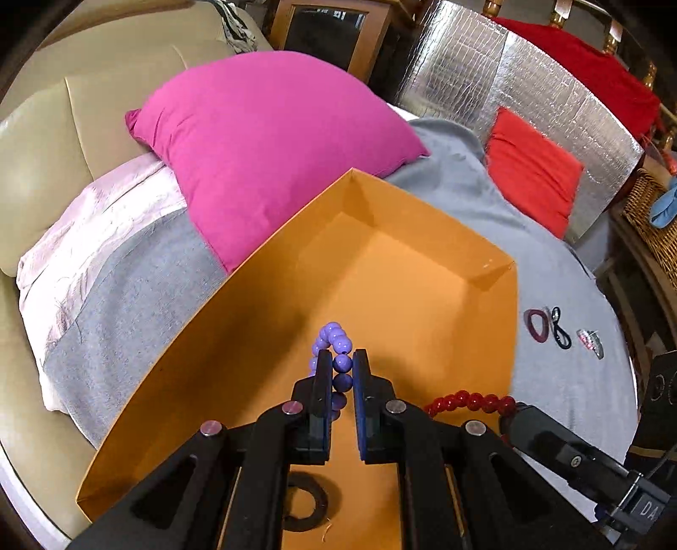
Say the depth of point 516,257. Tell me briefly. About 376 millimeters from the camera.
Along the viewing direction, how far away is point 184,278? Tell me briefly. Estimated at 202 millimeters.
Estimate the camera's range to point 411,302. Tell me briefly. Estimated at 240 millimeters.
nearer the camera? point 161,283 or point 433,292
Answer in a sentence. It's point 161,283.
